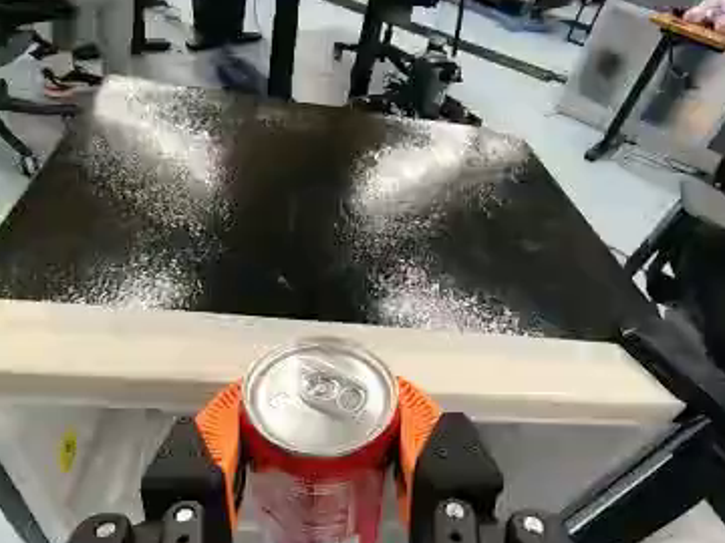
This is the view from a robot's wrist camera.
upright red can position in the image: (319, 505)
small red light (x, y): Small red light not found
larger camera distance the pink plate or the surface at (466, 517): No pink plate in view
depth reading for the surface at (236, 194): 37.4 cm
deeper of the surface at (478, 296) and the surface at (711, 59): The surface at (711, 59)
